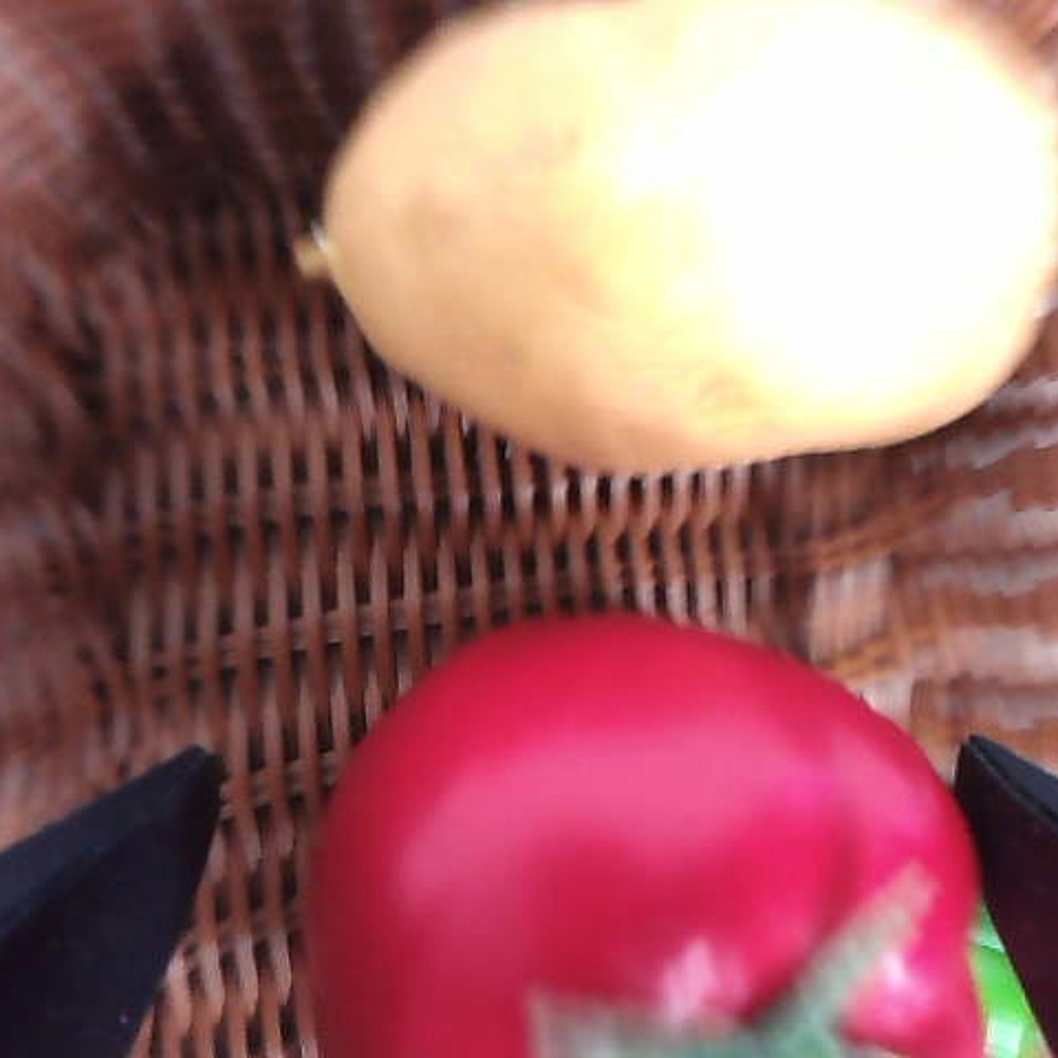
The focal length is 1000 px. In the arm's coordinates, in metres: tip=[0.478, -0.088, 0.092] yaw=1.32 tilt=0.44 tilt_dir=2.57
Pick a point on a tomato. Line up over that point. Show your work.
Tomato: pixel (642, 847)
Where the gripper would land: (600, 771)
Error right in the picture ≈ -0.001 m
Error up in the picture ≈ -0.001 m
Picture right, in the arm's axes = (cos(yaw), sin(yaw)) = (cos(1.32), sin(1.32)) = (0.248, 0.969)
Picture up, in the arm's axes = (-sin(yaw), cos(yaw)) = (-0.969, 0.248)
Move = error right × picture right + error up × picture up = -0.001 × (0.248, 0.969) + (-0.001) × (-0.969, 0.248) = (0.001, -0.001) m
New position = tip + move = (0.478, -0.088) + (0.001, -0.001) = (0.479, -0.089) m
Distance to move = √(0.001² + (-0.001)²) = 0.001 m
Lined up to begin with (within 0.02 m)? 0.001 < 0.02, so yes
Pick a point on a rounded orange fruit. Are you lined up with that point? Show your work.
Rounded orange fruit: pixel (697, 221)
Where the gripper would land: (600, 771)
Error right in the picture ≈ 0.008 m
Error up in the picture ≈ 0.063 m
Picture right, in the arm's axes = (cos(yaw), sin(yaw)) = (cos(1.32), sin(1.32)) = (0.248, 0.969)
Picture up, in the arm's axes = (-sin(yaw), cos(yaw)) = (-0.969, 0.248)
Move = error right × picture right + error up × picture up = 0.008 × (0.248, 0.969) + 0.063 × (-0.969, 0.248) = (-0.059, 0.023) m
New position = tip + move = (0.478, -0.088) + (-0.059, 0.023) = (0.419, -0.065) m
Distance to move = √((-0.059)² + 0.023²) = 0.063 m
Lined up (within 0.02 m)? 0.063 ≥ 0.02, so no
